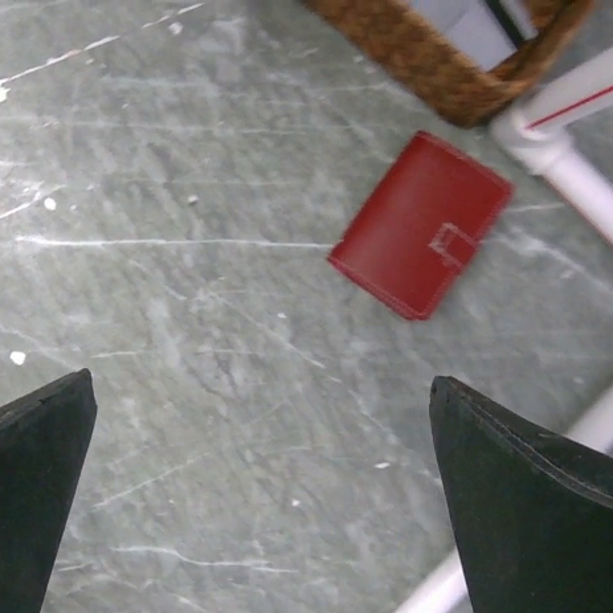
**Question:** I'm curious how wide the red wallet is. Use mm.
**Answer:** 76

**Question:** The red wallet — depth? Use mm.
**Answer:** 367

